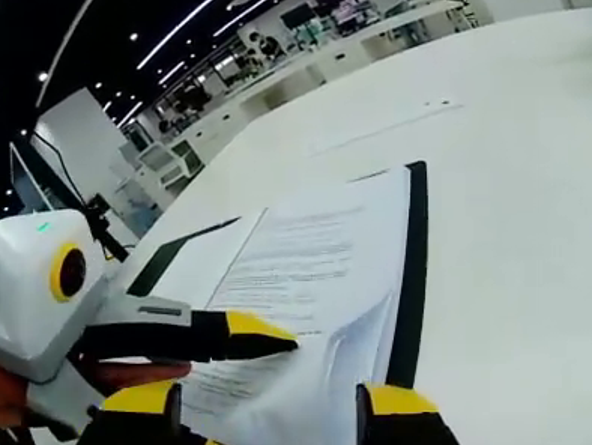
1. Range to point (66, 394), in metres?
0.101 metres
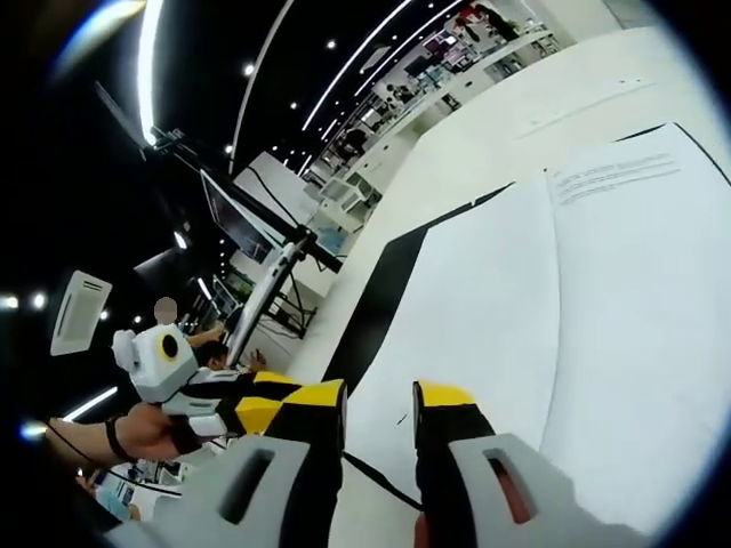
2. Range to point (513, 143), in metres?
0.283 metres
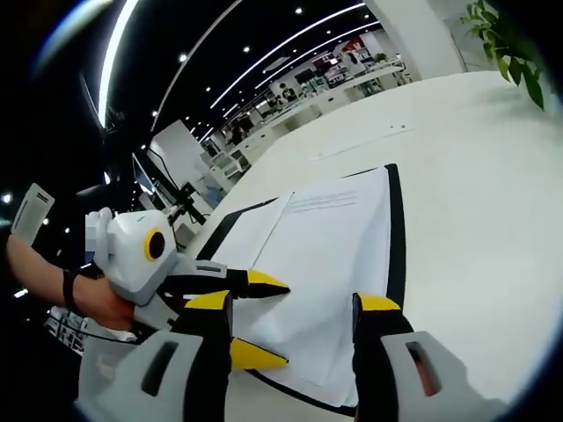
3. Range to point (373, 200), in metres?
0.221 metres
